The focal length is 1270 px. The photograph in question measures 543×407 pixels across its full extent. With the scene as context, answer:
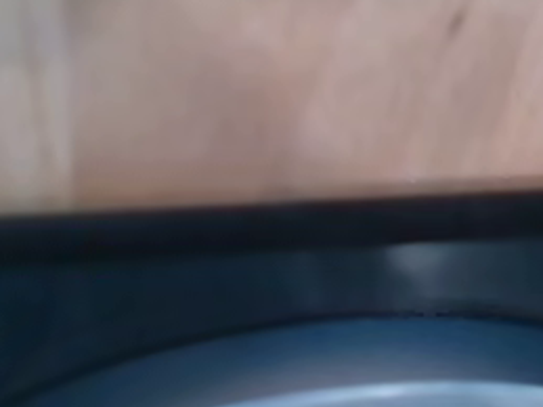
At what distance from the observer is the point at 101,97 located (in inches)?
4.61

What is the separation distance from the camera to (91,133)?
12.1cm

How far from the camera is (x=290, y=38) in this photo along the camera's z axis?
114 millimetres

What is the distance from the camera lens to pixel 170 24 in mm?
111

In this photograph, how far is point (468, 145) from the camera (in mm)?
130

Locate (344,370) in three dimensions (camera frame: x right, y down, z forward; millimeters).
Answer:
(8, 17, 133)

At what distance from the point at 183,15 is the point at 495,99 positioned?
0.034 metres

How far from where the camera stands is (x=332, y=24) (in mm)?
114

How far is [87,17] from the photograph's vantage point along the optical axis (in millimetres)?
109

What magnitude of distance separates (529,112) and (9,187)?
0.169 ft

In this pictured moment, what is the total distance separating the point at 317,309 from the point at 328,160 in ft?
0.058

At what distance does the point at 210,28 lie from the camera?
0.112 meters

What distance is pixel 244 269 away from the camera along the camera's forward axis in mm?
132

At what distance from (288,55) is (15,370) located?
4.8 centimetres

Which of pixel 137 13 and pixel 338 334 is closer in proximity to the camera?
pixel 137 13

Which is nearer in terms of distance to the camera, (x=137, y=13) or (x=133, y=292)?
(x=137, y=13)

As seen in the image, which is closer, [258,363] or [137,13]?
[137,13]

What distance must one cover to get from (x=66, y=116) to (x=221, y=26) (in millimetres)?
17

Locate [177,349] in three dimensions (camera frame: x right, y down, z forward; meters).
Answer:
(-0.010, 0.015, 0.135)

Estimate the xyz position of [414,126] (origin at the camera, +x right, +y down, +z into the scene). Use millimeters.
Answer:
(14, -8, 127)
